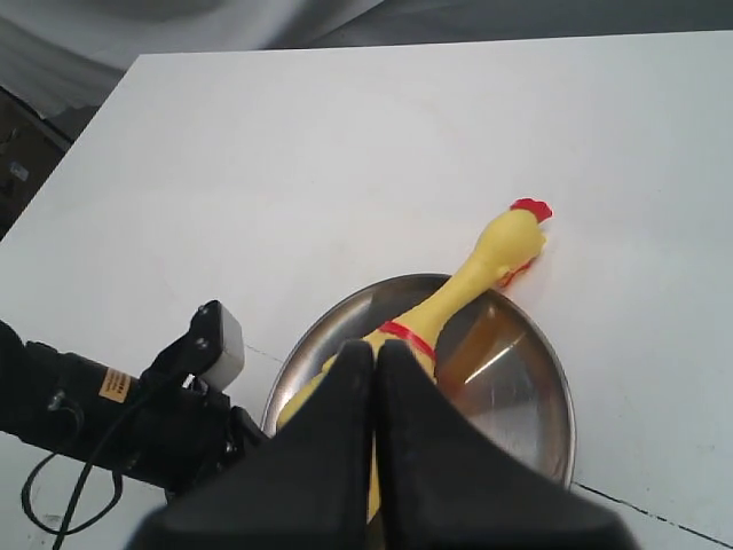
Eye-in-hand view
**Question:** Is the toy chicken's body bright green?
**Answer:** No, its body is yellow.

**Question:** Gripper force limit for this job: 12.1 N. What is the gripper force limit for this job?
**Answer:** 12.1 N

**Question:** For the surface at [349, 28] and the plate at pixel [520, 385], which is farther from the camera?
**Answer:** The surface at [349, 28]

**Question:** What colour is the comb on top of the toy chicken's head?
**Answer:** The comb is red.

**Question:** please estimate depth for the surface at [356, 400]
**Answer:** 0.089m

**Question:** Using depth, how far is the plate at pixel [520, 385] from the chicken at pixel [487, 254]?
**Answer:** 0.103m

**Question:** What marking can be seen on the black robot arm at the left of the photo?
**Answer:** It has a small orange label with dark printing on it.

